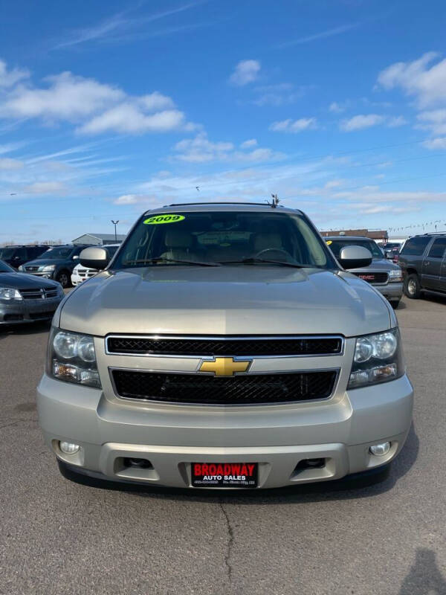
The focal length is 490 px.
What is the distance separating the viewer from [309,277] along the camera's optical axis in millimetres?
3227

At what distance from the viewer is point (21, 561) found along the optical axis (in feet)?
7.82

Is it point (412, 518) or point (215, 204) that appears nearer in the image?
point (412, 518)

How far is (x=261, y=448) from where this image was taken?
7.60 ft

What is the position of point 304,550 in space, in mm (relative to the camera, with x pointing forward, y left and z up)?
(2479, -413, -1285)

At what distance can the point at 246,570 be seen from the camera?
2334 millimetres

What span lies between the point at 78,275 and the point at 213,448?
1648 cm

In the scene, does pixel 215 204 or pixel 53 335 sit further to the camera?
pixel 215 204

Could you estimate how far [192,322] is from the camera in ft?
7.88

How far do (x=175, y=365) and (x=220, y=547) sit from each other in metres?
0.98

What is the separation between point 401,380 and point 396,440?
1.04ft

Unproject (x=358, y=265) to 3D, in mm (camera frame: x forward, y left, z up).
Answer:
(4379, -1217, 283)

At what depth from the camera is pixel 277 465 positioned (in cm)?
234

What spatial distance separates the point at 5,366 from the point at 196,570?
497 cm

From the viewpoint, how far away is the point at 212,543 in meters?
2.53

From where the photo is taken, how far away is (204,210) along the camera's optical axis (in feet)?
14.7

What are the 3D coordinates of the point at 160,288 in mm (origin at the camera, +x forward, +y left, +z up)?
(2838, 365, 50)

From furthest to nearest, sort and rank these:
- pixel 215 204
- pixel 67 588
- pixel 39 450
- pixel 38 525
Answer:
pixel 215 204
pixel 39 450
pixel 38 525
pixel 67 588

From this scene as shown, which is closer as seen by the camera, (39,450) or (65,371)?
(65,371)

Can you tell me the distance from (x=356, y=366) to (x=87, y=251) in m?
2.69

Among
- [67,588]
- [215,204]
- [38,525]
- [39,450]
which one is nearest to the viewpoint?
[67,588]

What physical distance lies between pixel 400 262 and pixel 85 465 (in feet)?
44.5

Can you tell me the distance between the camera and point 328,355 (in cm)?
244
